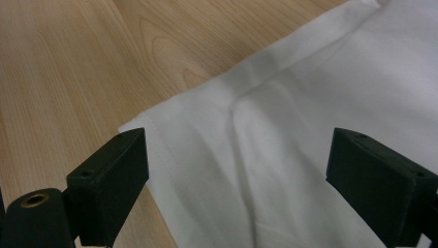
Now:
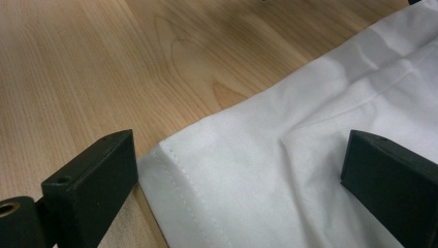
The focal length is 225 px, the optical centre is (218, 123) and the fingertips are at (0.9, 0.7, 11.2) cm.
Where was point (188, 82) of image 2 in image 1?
[164, 69]
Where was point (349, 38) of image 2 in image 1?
[294, 30]
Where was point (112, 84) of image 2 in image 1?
[106, 73]
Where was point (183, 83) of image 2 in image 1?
[160, 70]
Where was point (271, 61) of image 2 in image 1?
[230, 51]
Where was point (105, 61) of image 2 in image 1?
[100, 56]
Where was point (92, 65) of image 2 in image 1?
[90, 60]
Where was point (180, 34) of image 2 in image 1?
[159, 32]
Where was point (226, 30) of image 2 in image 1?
[196, 28]
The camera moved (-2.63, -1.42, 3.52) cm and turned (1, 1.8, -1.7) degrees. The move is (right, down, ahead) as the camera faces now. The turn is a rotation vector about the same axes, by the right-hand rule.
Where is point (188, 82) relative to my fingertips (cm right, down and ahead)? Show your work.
In image 1: (164, 69)
Lens distortion: small
With the camera's turn undone = (164, 69) rotated by (-1, -1.8, 1.7) degrees = (158, 71)
Shift in x = 158 - 188 = -30 px
Pixels from centre = 158 - 218 = -60 px
Depth = (focal length * move right - pixels from centre * move ahead) / shift = (225 * (-2.63) - (-60) * 3.52) / (-30) = (-591.75 - (-211.2)) / (-30) = -380.55 / (-30) = 12.7 cm
Right of the camera = (x - centre x) * depth / focal length = (188 - 218) * 12.7 / 225 = -1.7 cm
Down from the camera = (y - centre y) * depth / focal length = (82 - 123) * 12.7 / 225 = -2.3 cm
Offset = (right, down, depth) - fingertips = (-1.7, -2.3, 12.7) - (0.9, 0.7, 11.2) = (-2.6, -3.0, 1.5) cm
Between the fingers? no
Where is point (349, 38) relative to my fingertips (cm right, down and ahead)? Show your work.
In image 1: (294, 30)
Lens distortion: small
With the camera's turn undone = (294, 30) rotated by (-1, -1.8, 1.7) degrees = (288, 38)
Shift in x = 288 - 349 = -61 px
Pixels from centre = 288 - 218 = 70 px
Depth = (focal length * move right - pixels from centre * move ahead) / shift = (225 * (-2.63) - 70 * 3.52) / (-61) = (-591.75 - 246.4) / (-61) = -838.15 / (-61) = 13.7 cm
Right of the camera = (x - centre x) * depth / focal length = (349 - 218) * 13.7 / 225 = 8.0 cm
Down from the camera = (y - centre y) * depth / focal length = (38 - 123) * 13.7 / 225 = -5.2 cm
Offset = (right, down, depth) - fingertips = (8.0, -5.2, 13.7) - (0.9, 0.7, 11.2) = (7.1, -5.9, 2.5) cm
Between the fingers? no
